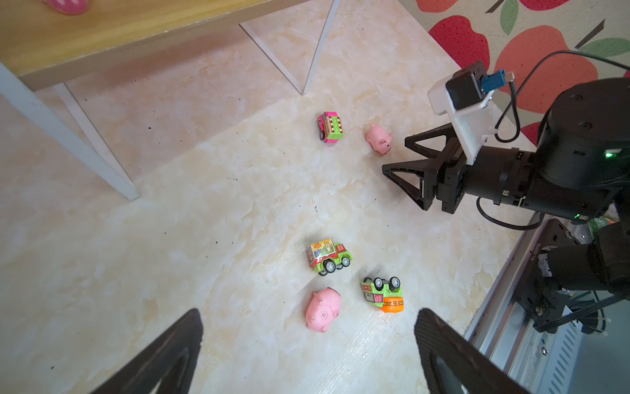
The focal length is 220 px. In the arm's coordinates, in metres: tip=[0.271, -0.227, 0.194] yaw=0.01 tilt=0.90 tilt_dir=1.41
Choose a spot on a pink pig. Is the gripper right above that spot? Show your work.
Pink pig: pixel (322, 312)
Where the gripper would land: (274, 305)
Gap right in the image ~ 0.052 m
Gap up in the image ~ -0.007 m
Image right, in the arm's axes = (cos(yaw), sin(yaw)) = (cos(0.01), sin(0.01)) = (1.000, 0.010)
Image up, in the arm's axes = (-sin(yaw), cos(yaw)) = (-0.010, 1.000)
Move = gap right * image right + gap up * image up = 0.052 * (1.000, 0.010) + (-0.007) * (-0.010, 1.000) = (0.052, -0.006) m
Target = tip + move = (0.271, -0.227) + (0.052, -0.006) = (0.323, -0.233) m
Length of the move = sqrt(0.052**2 + (-0.006)**2) = 0.052 m
Lined up (within 0.02 m)? 0.052 >= 0.02, so no
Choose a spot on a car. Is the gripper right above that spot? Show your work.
Car: pixel (384, 292)
Where the gripper would land: (274, 305)
Gap right in the image ~ 0.131 m
Gap up in the image ~ 0.013 m
Image right, in the arm's axes = (cos(yaw), sin(yaw)) = (cos(0.01), sin(0.01)) = (1.000, 0.010)
Image up, in the arm's axes = (-sin(yaw), cos(yaw)) = (-0.010, 1.000)
Move = gap right * image right + gap up * image up = 0.131 * (1.000, 0.010) + 0.013 * (-0.010, 1.000) = (0.131, 0.014) m
Target = tip + move = (0.271, -0.227) + (0.131, 0.014) = (0.402, -0.213) m
Length of the move = sqrt(0.131**2 + 0.014**2) = 0.132 m
Lined up (within 0.02 m)? 0.132 >= 0.02, so no
